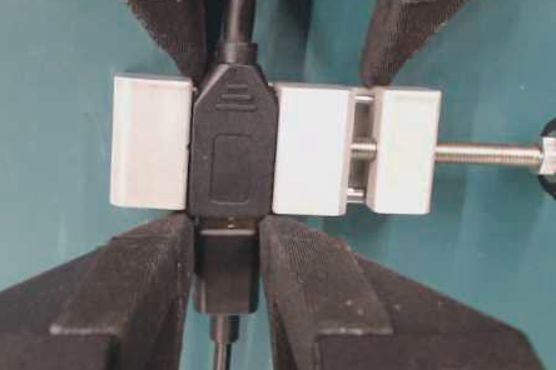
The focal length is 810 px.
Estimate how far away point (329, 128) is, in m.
0.16
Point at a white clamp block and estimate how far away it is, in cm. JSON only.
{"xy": [150, 103], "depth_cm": 16.6}
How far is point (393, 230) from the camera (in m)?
0.19
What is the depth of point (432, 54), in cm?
18.7
